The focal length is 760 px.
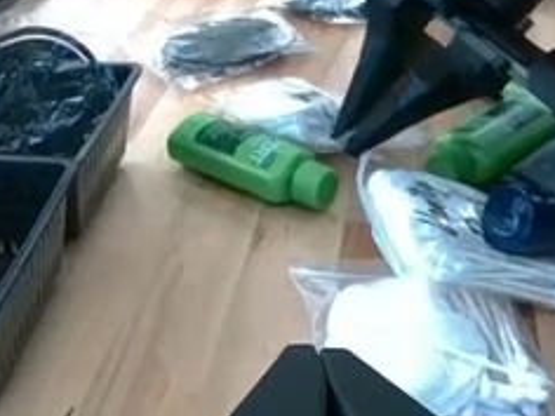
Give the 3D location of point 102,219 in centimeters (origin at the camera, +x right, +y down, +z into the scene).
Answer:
(-9.4, 0.7, 40.6)

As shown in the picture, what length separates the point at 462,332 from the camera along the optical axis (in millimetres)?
299

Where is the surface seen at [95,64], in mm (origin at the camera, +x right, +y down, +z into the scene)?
(-102, -79, 427)

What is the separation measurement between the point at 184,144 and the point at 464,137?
156mm

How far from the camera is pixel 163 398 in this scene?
0.978ft

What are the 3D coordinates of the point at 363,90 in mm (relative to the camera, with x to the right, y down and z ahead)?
(44, -60, 399)

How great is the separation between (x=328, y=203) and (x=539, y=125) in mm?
135

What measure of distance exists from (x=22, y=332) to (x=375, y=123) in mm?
204

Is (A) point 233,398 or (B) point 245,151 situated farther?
(B) point 245,151

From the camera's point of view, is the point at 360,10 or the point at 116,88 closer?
the point at 116,88

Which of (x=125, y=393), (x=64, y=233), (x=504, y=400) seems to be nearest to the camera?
(x=504, y=400)

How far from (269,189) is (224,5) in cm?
33.4

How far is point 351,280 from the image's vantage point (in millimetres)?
354

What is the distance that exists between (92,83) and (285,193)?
4.94 inches

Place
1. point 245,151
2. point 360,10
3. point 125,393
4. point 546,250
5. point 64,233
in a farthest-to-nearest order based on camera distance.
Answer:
point 360,10 → point 245,151 → point 64,233 → point 546,250 → point 125,393

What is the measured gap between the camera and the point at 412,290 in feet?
1.035

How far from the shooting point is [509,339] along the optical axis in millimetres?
303

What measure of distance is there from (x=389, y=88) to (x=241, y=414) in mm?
335

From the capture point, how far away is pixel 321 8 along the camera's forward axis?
0.657 meters

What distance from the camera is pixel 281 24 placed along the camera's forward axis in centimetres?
61.6

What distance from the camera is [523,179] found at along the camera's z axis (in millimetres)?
408

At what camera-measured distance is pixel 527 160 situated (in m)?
0.421

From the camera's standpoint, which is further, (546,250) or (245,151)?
(245,151)
